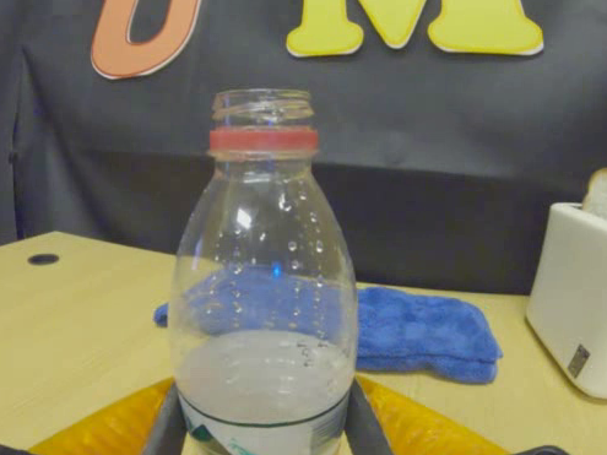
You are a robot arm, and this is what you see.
The spot at pixel (52, 380) has a depth from the camera of 265 millimeters.
Of the spot at pixel (102, 350) and the spot at pixel (395, 264), the one sitting further away is the spot at pixel (395, 264).
The segment joining the spot at pixel (52, 380) and the spot at pixel (41, 437) has a length of 81 millimeters.
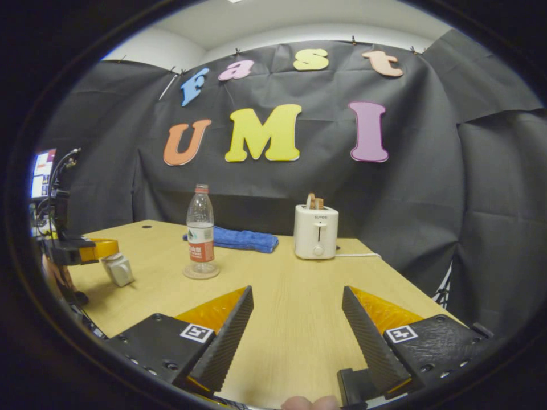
The white toaster at (316, 231) has a depth from the camera of 505 millimeters.
Of the spot at pixel (305, 249) and the bottle at (200, 228), the one sitting further away is the spot at pixel (305, 249).
The segment joining the spot at pixel (394, 160) and the spot at pixel (399, 245) has a length of 390 millimeters.
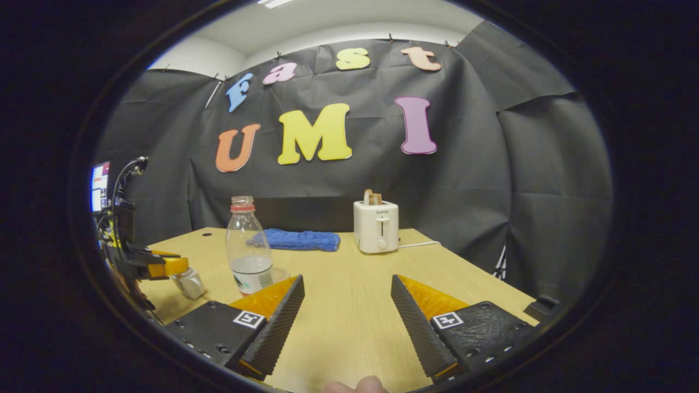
The white toaster at (375, 233) has a depth from the camera of 509 millimeters.
Of the spot at pixel (217, 113) and the spot at pixel (409, 131), the one sitting further away is the spot at pixel (217, 113).
The segment joining the white toaster at (375, 233) and the folded blue towel at (301, 239) has a length of 292 millimeters.
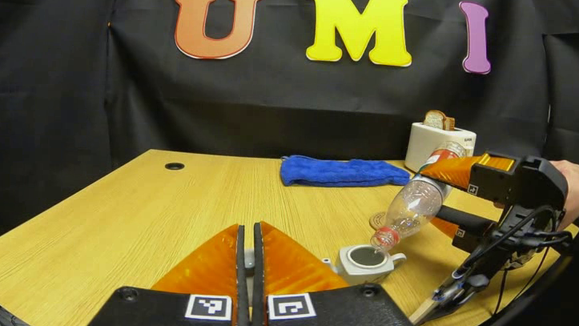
The spot at pixel (460, 61) has a depth from the camera of 667 millimeters.
Of the spot at pixel (126, 91) and the spot at pixel (186, 190), the one sitting further away is the spot at pixel (126, 91).
The segment joining the spot at pixel (460, 61) and the spot at pixel (307, 213) has a length of 753 millimeters.
